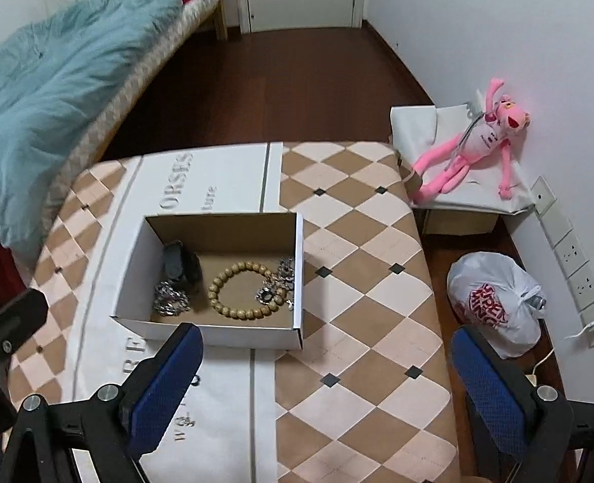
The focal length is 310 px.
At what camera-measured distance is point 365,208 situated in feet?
1.282

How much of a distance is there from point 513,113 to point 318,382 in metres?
0.751

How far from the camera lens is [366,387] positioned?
26.9 cm

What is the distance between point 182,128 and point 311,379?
4.249 ft

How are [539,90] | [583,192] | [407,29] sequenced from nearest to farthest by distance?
[583,192], [539,90], [407,29]

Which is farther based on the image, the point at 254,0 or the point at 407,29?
the point at 254,0

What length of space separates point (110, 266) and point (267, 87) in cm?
134.7

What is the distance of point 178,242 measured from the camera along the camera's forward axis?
322mm

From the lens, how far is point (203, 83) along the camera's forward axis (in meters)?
1.515

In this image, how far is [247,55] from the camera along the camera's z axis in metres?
1.706

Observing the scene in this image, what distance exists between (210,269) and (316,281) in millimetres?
122

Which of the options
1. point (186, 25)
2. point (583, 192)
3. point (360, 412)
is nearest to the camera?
point (360, 412)

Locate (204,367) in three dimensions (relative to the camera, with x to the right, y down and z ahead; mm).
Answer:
(-96, 127, 289)

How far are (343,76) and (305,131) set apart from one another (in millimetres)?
553

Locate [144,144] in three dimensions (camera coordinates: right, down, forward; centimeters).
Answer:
(-69.1, -42.7, 123.2)

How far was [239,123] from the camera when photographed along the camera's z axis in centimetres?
125.9

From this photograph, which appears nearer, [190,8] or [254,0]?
[190,8]

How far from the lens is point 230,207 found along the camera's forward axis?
40.4 centimetres

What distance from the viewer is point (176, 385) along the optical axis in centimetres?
8.8

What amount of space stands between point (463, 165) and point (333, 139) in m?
0.554

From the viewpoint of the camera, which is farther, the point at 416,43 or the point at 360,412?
the point at 416,43

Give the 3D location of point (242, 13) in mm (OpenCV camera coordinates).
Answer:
(-446, -1679, 1846)

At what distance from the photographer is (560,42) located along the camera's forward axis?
39.9 centimetres
